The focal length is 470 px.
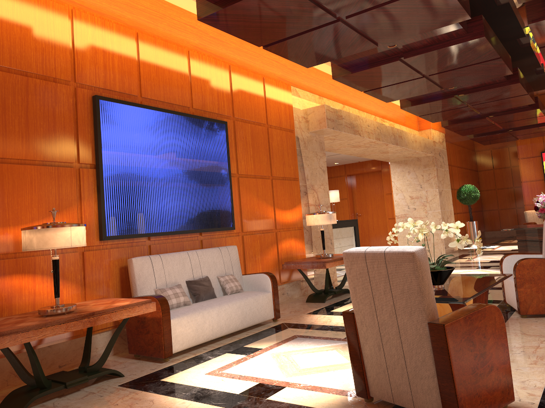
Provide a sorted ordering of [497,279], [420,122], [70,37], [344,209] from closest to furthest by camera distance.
[497,279], [70,37], [420,122], [344,209]

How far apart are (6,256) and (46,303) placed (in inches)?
21.0

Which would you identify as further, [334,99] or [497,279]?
[334,99]

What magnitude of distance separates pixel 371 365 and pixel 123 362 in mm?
2555

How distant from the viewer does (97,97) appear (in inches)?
185

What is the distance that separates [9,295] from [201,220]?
7.60 ft

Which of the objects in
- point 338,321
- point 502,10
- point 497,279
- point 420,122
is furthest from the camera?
point 420,122

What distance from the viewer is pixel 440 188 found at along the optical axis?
13.3 metres

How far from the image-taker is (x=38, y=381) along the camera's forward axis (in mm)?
3348

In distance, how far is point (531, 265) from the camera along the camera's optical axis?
15.6 feet

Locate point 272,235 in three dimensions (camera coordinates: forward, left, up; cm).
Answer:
(697, 0, -75)

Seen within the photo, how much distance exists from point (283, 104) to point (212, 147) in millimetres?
2061

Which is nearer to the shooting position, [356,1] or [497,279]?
[497,279]

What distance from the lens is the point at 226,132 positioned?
20.6ft

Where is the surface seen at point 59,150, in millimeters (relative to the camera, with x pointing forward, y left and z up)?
(4381, 1975, 322)

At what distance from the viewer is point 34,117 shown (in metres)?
4.23

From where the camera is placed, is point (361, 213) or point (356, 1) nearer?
point (356, 1)

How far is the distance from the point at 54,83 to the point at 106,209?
1.29 m

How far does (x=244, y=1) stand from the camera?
4479 mm

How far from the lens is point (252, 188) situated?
669 centimetres

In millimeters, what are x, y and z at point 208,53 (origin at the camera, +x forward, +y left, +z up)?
(6306, 857, 1758)

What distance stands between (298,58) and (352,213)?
1060cm

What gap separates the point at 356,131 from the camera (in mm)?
9087
